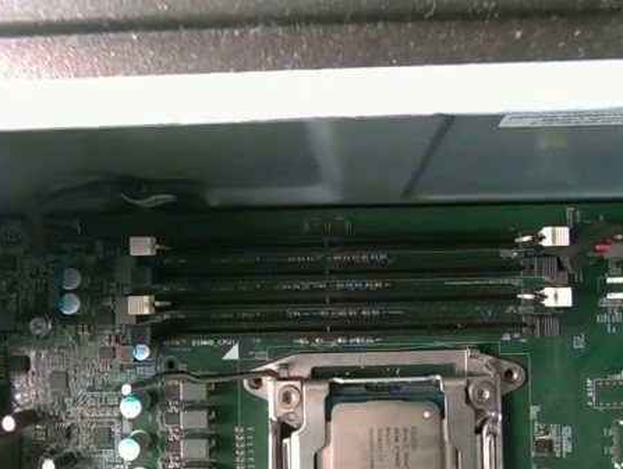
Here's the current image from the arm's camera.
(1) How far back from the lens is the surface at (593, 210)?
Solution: 0.198 m
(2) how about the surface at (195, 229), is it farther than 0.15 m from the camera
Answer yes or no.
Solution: yes
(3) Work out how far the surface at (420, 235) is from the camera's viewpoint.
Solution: 0.202 m
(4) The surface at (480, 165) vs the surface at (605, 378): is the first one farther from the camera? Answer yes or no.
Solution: no
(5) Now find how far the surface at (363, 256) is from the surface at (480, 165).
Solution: 0.072 m
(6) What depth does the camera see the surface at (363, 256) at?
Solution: 0.203 m
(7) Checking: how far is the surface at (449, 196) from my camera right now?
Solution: 0.187 m
